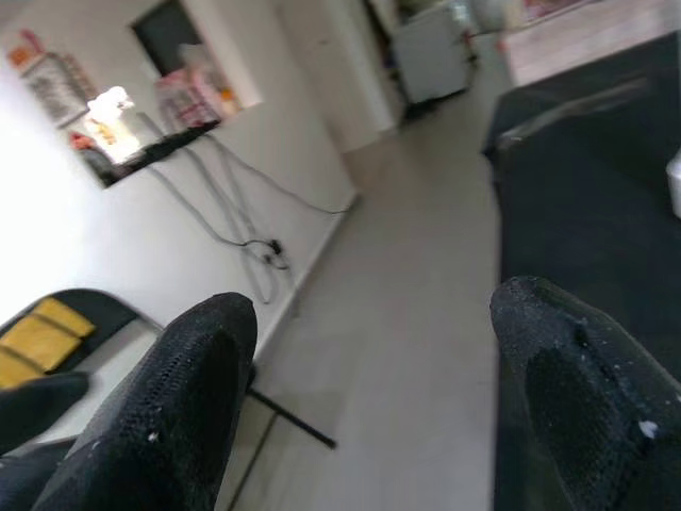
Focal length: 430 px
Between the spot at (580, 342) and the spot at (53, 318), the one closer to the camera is the spot at (580, 342).
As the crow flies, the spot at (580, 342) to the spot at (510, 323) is 0.02 meters.
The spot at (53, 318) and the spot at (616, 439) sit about 1.13 meters from each other.
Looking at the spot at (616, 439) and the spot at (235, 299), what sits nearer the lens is the spot at (616, 439).
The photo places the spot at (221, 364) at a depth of 0.08 meters.
